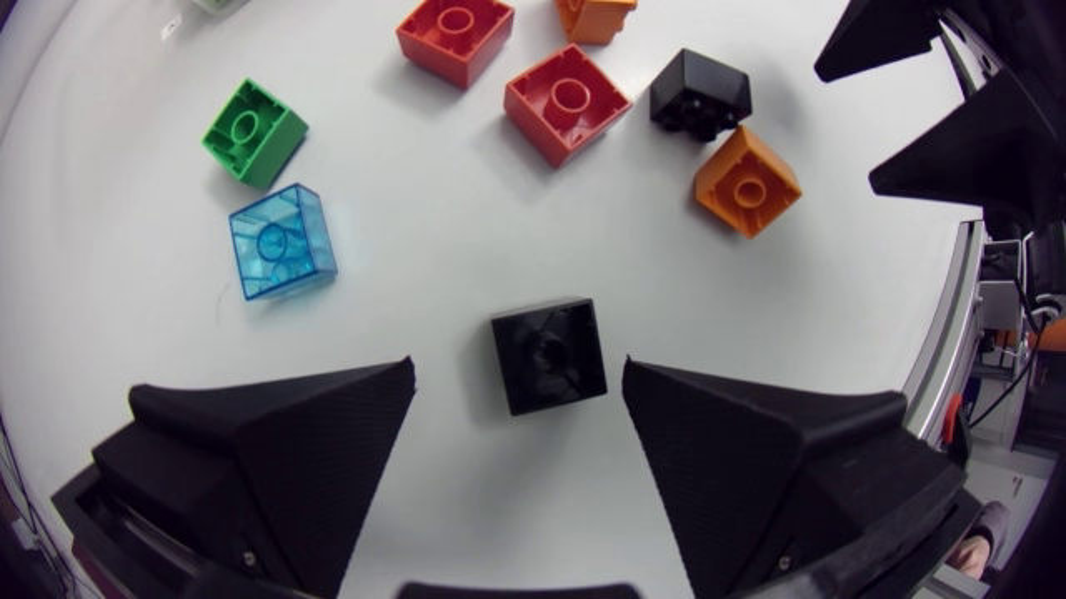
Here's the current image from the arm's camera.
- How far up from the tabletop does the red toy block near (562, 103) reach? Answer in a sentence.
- In this pose, the height of the red toy block near (562, 103) is 0.022m.
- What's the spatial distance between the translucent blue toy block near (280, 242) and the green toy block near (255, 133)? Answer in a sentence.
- The vector from the translucent blue toy block near (280, 242) to the green toy block near (255, 133) has a length of 0.044m.
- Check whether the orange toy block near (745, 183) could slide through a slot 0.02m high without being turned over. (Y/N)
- N.
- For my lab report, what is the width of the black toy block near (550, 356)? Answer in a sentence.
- The breadth of the black toy block near (550, 356) is about 0.032m.
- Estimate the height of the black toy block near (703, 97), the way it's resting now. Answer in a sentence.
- The black toy block near (703, 97) rises 0.031m from the tabletop.
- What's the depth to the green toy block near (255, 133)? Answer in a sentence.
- The green toy block near (255, 133) lies at roughly 0.107m from the camera.
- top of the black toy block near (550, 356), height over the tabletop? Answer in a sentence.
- The top of the black toy block near (550, 356) is 0.022m above the tabletop.
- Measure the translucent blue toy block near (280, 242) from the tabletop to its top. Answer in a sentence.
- The translucent blue toy block near (280, 242) stands 0.022m high.
